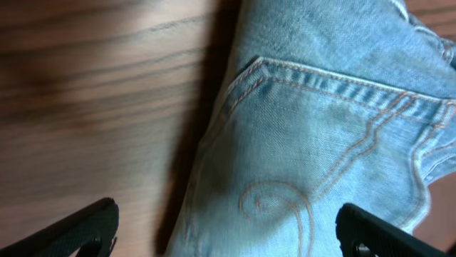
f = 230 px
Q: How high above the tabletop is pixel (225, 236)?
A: About 1.7 centimeters
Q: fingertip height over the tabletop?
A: About 5.3 centimeters
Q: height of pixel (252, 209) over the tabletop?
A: About 1.7 centimeters
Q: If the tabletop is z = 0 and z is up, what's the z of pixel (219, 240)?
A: About 1.6 centimeters
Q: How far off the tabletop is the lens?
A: About 11.6 centimeters
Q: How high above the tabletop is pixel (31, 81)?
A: About 0.0 centimeters
